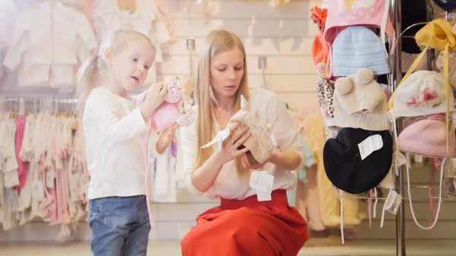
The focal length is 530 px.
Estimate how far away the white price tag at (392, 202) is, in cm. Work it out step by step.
Opposite edges: (396, 191), (388, 212)
Physical size: about 9.2 cm
Size in the image = sqrt((396 - 388)^2 + (212 - 191)^2) = 22 px
Depth = focal length * physical size / size in the image = 530 * 9.2 / 22 = 221.6 cm
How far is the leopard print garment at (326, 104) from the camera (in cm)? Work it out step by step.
Opposite edges: (325, 78), (326, 126)
Physical size: about 21.7 cm
Size in the image = sqrt((326 - 325)^2 + (126 - 78)^2) = 48 px
Depth = focal length * physical size / size in the image = 530 * 21.7 / 48 = 239.6 cm
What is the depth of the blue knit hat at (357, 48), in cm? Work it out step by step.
Opposite edges: (332, 51), (386, 51)
Physical size: about 22.9 cm
Size in the image = 386 - 332 = 54 px
Depth = focal length * physical size / size in the image = 530 * 22.9 / 54 = 224.8 cm
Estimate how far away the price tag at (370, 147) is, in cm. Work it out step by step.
Opposite edges: (359, 152), (382, 138)
Physical size: about 11.1 cm
Size in the image = sqrt((382 - 359)^2 + (152 - 138)^2) = 27 px
Depth = focal length * physical size / size in the image = 530 * 11.1 / 27 = 217.9 cm
